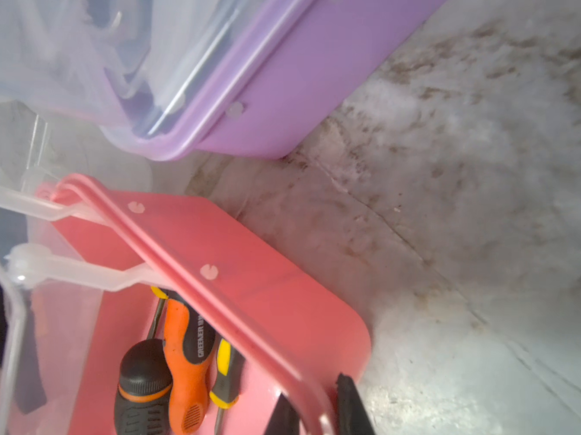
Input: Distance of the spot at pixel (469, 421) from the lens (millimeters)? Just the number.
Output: 116
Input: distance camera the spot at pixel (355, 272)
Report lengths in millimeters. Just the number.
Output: 143
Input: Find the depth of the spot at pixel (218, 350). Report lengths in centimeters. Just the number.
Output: 18.0
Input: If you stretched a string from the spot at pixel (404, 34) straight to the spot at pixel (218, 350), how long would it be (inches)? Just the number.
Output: 7.3
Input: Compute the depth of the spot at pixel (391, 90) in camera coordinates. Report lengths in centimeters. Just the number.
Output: 13.1
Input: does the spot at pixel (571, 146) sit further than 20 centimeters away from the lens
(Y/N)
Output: N
